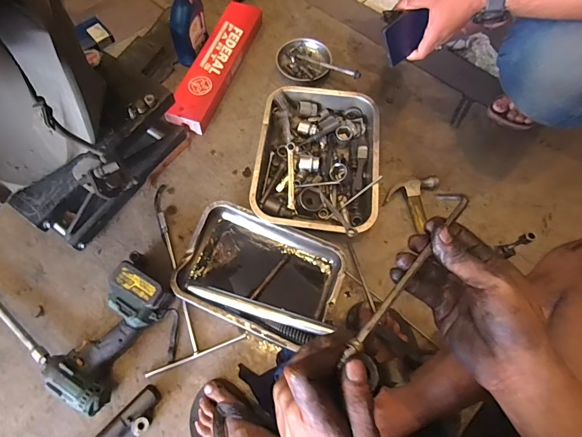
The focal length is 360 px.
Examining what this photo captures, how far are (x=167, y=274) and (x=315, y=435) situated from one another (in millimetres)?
563

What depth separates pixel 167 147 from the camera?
86.4 centimetres

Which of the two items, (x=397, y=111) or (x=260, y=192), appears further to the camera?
(x=397, y=111)

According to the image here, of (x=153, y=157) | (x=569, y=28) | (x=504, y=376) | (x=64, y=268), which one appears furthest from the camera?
(x=153, y=157)

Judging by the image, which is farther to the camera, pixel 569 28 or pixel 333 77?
pixel 333 77

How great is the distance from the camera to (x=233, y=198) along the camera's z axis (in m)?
0.822

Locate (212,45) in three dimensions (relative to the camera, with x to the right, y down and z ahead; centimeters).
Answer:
(-22.1, -48.3, 94.9)

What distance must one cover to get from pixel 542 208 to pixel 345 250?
0.478 metres

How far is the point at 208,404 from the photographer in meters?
0.646

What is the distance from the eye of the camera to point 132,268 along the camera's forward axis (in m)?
0.683

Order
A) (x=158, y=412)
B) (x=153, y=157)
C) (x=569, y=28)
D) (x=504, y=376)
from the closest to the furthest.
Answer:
1. (x=504, y=376)
2. (x=569, y=28)
3. (x=158, y=412)
4. (x=153, y=157)

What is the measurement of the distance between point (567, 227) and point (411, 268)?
2.423ft

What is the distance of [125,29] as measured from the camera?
1.044m

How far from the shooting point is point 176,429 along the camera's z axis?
0.664m

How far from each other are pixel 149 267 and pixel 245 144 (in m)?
0.372

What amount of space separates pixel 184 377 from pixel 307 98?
26.79 inches

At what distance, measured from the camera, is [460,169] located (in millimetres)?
885

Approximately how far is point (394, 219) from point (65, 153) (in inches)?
27.05

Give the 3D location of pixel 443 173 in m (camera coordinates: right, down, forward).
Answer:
(0.359, -0.111, 0.875)

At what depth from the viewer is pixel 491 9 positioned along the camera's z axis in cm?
59.9

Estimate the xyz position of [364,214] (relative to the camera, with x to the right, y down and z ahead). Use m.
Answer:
(0.155, -0.013, 0.787)

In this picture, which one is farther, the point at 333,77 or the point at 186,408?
the point at 333,77

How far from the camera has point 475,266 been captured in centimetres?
30.0
